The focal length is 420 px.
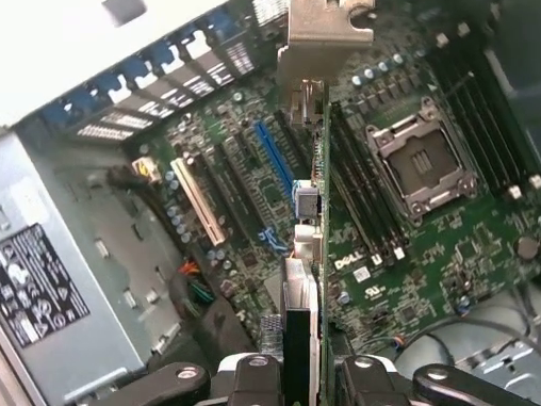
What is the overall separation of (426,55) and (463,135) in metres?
0.079

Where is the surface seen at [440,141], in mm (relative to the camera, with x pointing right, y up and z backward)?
(153, 56, -372)

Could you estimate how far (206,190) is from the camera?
0.392 metres

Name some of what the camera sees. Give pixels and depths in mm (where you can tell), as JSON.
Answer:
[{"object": "gpu", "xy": [313, 249]}, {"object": "motherboard", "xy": [455, 249], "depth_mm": 381}]

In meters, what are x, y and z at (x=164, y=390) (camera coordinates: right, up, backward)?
(-0.023, -0.041, -0.091)

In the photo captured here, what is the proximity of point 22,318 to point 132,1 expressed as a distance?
279 mm

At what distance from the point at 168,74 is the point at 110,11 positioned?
0.489ft

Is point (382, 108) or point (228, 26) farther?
point (382, 108)

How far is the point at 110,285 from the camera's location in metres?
0.268

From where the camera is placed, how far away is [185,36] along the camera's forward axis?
0.892 feet

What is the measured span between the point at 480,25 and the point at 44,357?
1.351ft

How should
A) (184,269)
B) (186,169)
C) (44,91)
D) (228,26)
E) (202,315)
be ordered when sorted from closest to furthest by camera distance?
(44,91)
(228,26)
(202,315)
(184,269)
(186,169)

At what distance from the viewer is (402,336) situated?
391 mm

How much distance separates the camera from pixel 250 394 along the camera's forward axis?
0.296 feet

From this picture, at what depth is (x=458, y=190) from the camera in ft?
1.218

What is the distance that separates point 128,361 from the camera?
0.849 ft

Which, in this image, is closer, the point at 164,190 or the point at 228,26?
the point at 228,26

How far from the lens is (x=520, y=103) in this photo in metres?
0.353
